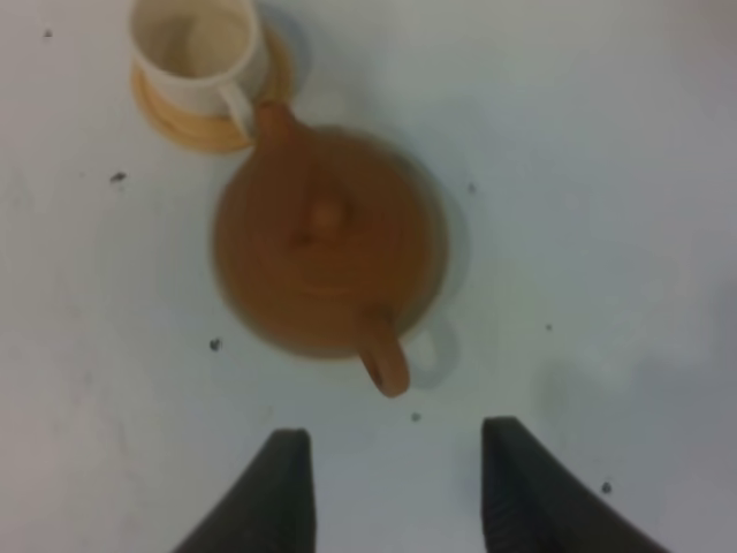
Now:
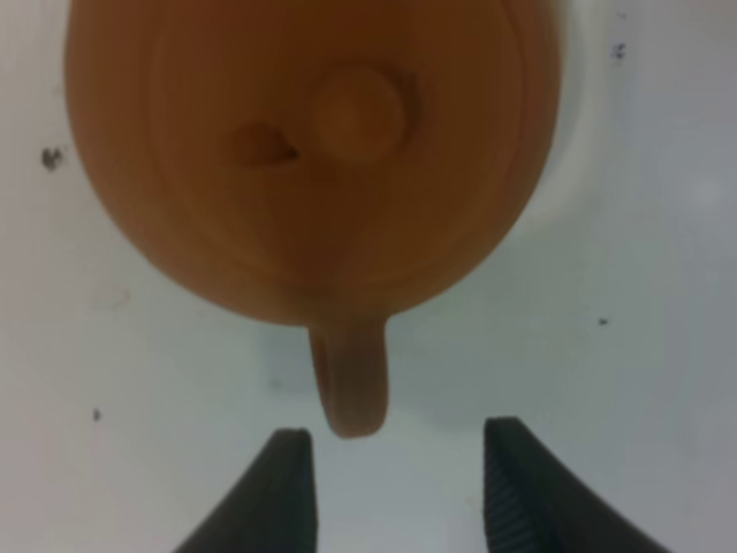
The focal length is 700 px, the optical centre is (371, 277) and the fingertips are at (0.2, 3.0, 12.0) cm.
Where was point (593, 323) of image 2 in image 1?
[544, 326]
